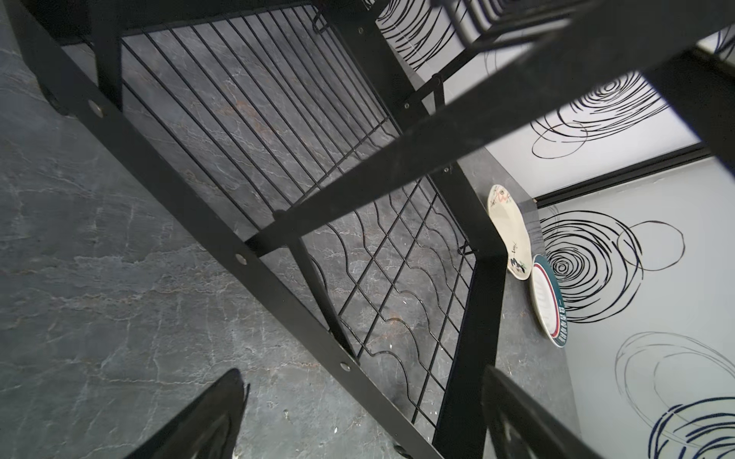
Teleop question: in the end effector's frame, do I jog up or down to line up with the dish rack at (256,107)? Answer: The gripper should go up.
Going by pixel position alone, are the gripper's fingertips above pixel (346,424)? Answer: Yes.
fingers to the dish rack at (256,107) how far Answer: Estimated at 9.3 in.
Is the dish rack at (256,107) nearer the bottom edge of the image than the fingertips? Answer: No.
